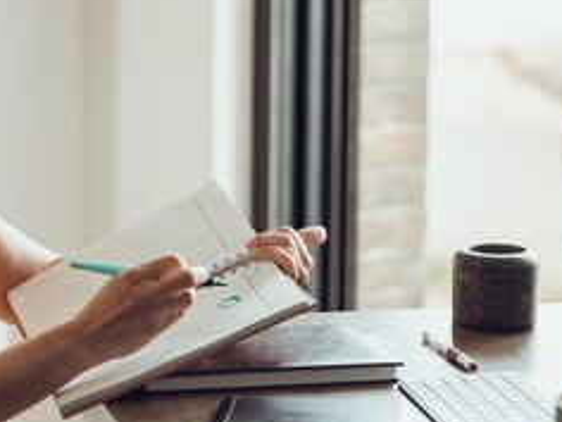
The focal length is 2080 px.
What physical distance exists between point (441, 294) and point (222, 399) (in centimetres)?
172

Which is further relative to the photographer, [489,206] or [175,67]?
[489,206]

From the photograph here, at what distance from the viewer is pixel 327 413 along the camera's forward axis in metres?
1.74

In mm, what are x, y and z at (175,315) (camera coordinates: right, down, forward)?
(-87, 86, 1709)

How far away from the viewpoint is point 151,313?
1703 millimetres

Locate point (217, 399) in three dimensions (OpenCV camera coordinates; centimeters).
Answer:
(-5, 16, 179)

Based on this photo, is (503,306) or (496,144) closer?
(503,306)

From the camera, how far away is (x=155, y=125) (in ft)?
10.1

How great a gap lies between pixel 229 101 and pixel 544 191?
1.05 metres

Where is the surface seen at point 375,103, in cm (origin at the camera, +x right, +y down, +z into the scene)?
(13, -15, 298)

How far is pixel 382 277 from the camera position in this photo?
306 cm

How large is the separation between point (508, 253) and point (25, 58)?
128 cm

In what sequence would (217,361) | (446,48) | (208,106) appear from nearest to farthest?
(217,361) < (208,106) < (446,48)

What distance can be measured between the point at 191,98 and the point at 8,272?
0.88 metres

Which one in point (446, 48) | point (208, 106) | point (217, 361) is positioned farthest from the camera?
point (446, 48)

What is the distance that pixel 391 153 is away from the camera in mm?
3017

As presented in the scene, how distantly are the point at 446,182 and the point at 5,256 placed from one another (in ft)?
5.12

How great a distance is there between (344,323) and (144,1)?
1123 millimetres

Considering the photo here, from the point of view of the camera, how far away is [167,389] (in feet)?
5.90

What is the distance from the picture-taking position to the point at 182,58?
9.79 ft

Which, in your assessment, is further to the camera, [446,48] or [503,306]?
[446,48]

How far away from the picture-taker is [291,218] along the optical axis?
299 cm

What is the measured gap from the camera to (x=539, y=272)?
207cm
